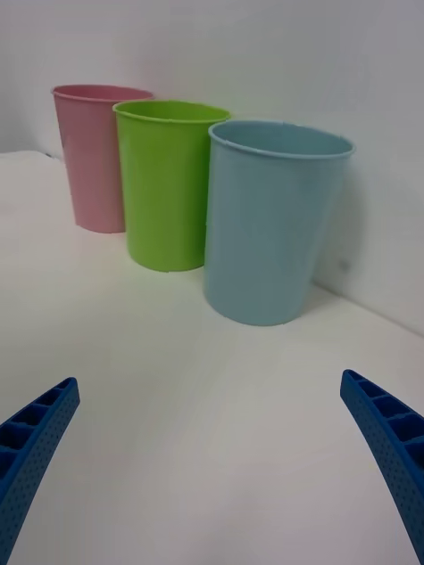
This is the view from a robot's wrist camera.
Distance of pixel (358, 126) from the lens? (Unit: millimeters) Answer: 429 mm.
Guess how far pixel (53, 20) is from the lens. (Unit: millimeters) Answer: 715 mm.
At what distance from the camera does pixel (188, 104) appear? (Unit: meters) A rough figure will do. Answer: 0.55 m.
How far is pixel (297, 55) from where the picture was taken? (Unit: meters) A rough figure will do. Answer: 0.44 m.
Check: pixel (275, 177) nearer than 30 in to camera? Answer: Yes.
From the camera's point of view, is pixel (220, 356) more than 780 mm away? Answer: No.
